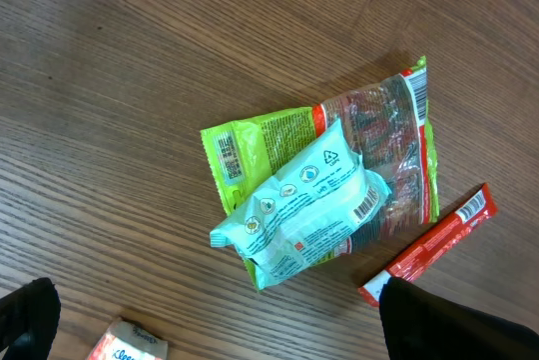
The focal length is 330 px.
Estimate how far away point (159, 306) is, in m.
0.27
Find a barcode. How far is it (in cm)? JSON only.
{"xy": [474, 205], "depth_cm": 29.4}
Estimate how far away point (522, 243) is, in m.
0.33
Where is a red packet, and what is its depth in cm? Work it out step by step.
Location: (407, 266)
Edge pixels: (366, 300), (491, 197)
Size in the image = sqrt((491 - 366)^2 + (300 - 197)^2) = 162 px
True size ≈ 15.3 cm
Depth = focal length * true size / size in the image = 330 * 15.3 / 162 = 31.2 cm
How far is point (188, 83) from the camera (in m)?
0.23
